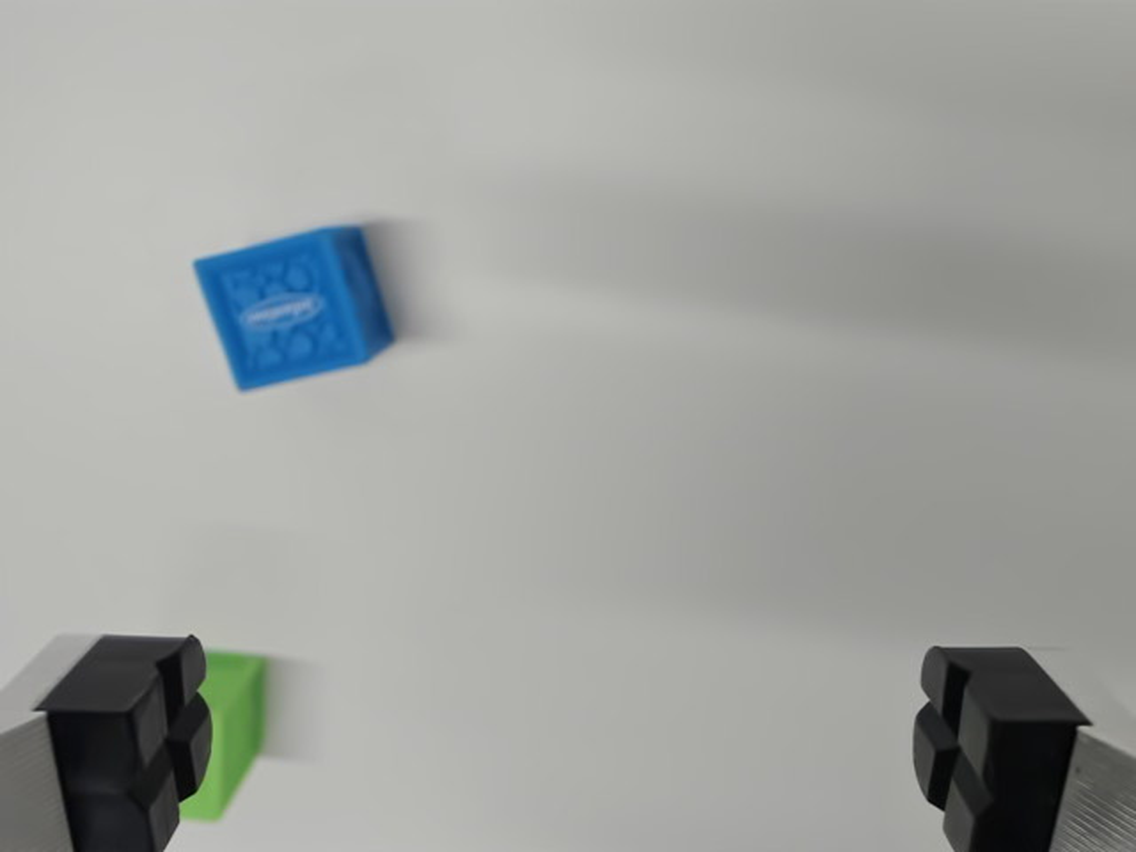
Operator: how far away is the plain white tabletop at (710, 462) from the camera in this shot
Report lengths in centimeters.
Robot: 41.5 centimeters or so.
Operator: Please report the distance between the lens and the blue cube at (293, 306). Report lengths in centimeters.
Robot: The blue cube at (293, 306) sits about 35.2 centimeters away.
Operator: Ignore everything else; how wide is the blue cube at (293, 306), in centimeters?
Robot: It's about 7.0 centimeters across.
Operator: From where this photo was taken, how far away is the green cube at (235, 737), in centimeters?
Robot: The depth is 41.3 centimeters.
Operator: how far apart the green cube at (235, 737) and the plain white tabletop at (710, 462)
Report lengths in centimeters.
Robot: Estimated: 25.1 centimeters.
